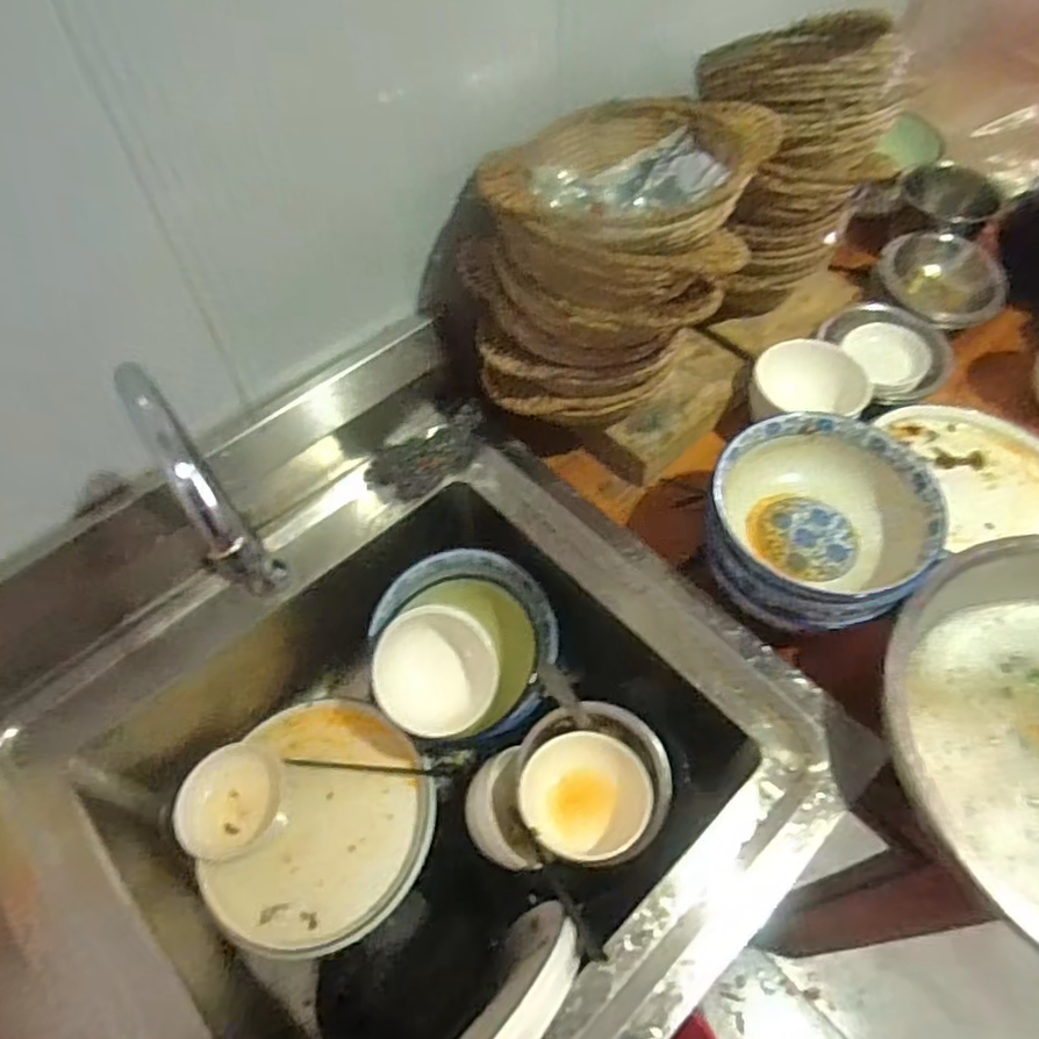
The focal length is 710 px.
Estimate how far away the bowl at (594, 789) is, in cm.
69.7
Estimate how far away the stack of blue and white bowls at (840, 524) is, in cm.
66.8
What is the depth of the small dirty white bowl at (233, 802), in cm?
72.5
